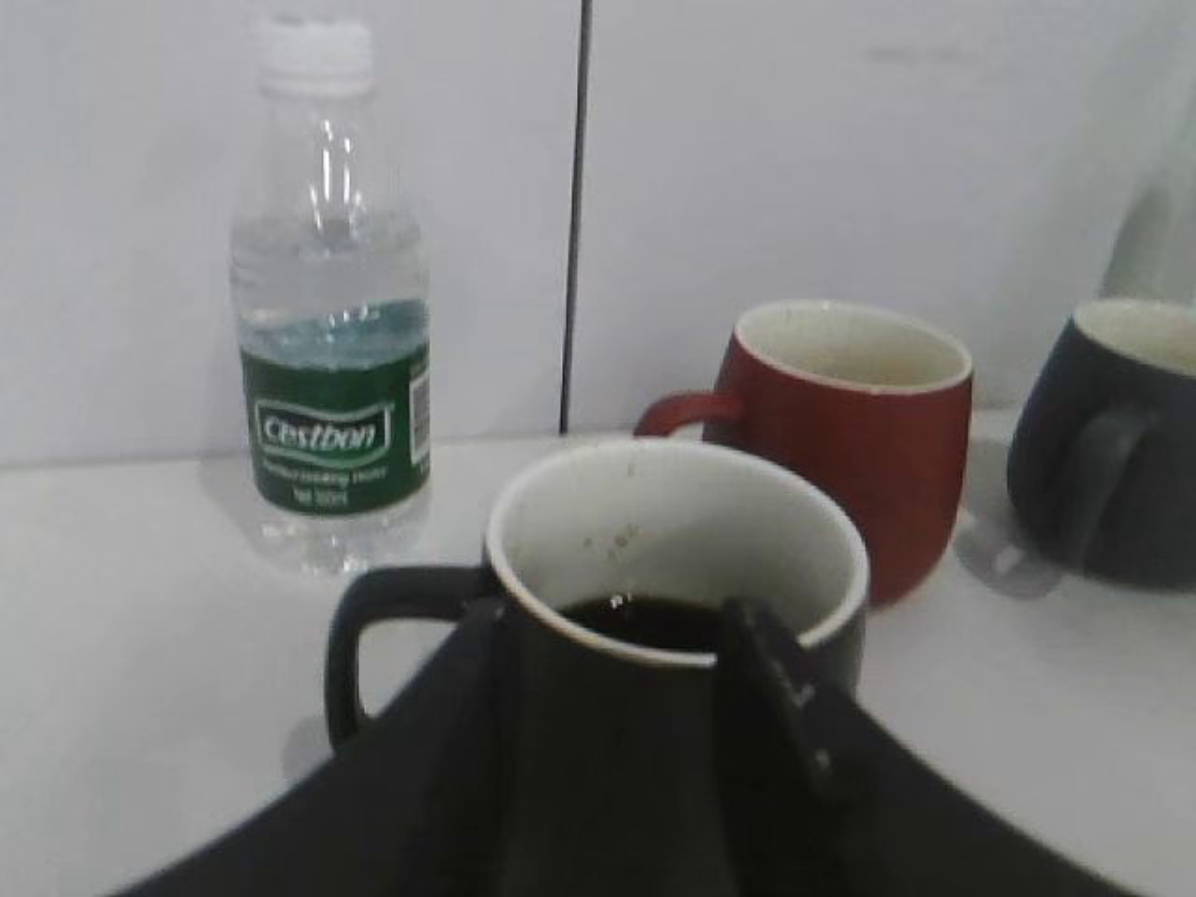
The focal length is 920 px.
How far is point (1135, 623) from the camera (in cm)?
31.5
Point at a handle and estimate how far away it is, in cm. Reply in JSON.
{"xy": [679, 410], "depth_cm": 29.5}
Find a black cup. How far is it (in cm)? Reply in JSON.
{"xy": [686, 522], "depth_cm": 23.4}
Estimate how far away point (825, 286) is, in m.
0.419
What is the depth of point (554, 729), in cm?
17.3
